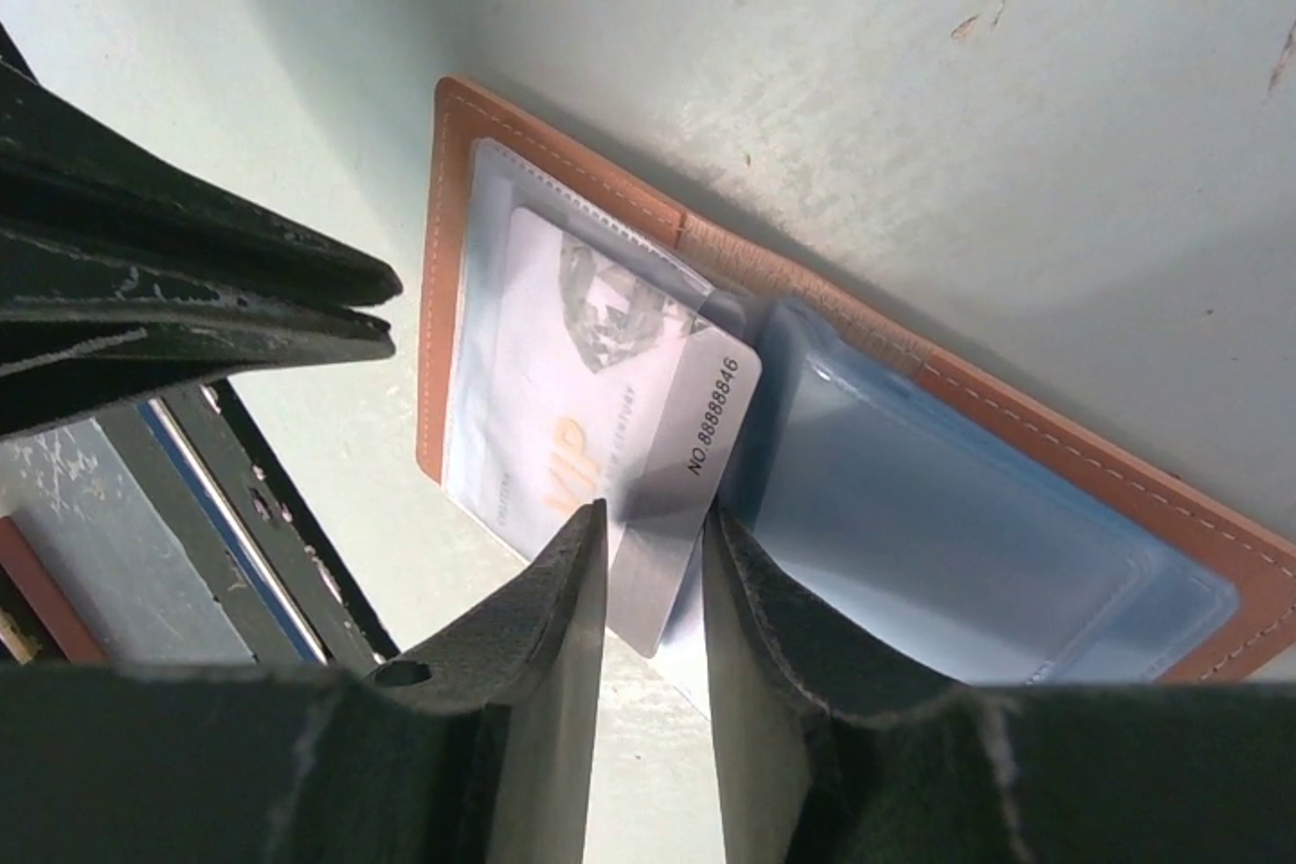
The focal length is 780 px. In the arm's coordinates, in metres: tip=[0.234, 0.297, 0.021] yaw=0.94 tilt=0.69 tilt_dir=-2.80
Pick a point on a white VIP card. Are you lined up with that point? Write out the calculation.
White VIP card: at (600, 404)
Spot straight below the gripper: (656, 517)
Error right in the picture ≈ -0.012 m
Error up in the picture ≈ 0.022 m
Picture right, in the arm's axes = (cos(yaw), sin(yaw)) = (cos(0.94), sin(0.94)) = (0.590, 0.808)
Picture up, in the arm's axes = (-sin(yaw), cos(yaw)) = (-0.808, 0.590)
Move = error right · picture right + error up · picture up = -0.012 · (0.590, 0.808) + 0.022 · (-0.808, 0.590) = (-0.025, 0.003) m
New position = tip + move = (0.234, 0.297) + (-0.025, 0.003) = (0.209, 0.300) m
Length of the move = √((-0.025)² + 0.003²) = 0.025 m
Lined up (within 0.02 m)? 0.025 ≥ 0.02, so no
